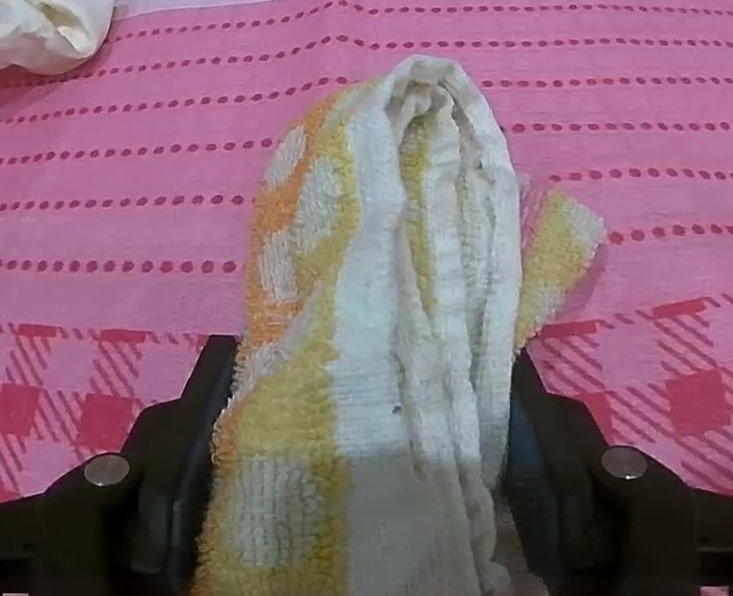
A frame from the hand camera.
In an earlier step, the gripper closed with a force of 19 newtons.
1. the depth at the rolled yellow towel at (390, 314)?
91 mm
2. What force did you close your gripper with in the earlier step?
I closed my gripper with a force of 19 newtons.
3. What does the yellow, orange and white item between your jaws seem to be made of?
Terry cloth fabric
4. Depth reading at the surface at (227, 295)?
144 mm
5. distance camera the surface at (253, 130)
168 mm
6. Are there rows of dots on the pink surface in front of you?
Yes, the pink surface has rows of darker dots on it.
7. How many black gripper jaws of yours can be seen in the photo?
Two of my black gripper jaws can be seen.
